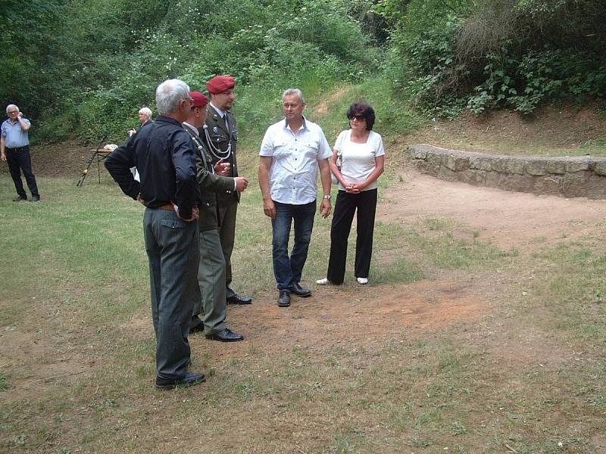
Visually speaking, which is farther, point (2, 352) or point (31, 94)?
point (31, 94)

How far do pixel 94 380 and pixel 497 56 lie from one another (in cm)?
1134

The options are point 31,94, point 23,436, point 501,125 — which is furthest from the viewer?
point 31,94

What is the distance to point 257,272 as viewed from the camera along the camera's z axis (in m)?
6.89

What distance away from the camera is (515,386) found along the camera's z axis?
3781 mm

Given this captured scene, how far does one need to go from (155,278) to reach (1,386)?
125 cm

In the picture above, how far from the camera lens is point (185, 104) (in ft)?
12.7

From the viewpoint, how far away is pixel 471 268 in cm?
657

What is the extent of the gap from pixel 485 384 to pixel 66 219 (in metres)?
8.10

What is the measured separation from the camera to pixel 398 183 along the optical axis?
11.4m

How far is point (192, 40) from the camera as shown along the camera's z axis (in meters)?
21.6

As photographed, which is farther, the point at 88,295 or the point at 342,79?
the point at 342,79

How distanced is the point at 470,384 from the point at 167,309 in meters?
1.84

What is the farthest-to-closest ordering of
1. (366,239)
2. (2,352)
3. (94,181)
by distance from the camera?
(94,181) → (366,239) → (2,352)

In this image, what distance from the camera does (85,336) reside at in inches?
205

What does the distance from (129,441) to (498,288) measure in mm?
3575

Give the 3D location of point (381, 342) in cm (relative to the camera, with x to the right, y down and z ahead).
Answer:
(55, 82, 464)

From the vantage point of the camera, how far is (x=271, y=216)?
5.79 m

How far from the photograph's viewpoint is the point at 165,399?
12.8 ft

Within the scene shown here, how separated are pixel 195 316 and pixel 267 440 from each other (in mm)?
1906

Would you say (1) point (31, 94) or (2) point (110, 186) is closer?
(2) point (110, 186)

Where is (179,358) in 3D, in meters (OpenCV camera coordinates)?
(-0.76, 0.80, 4.01)

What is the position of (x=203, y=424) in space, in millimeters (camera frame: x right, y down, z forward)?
(-535, 1063, 3527)
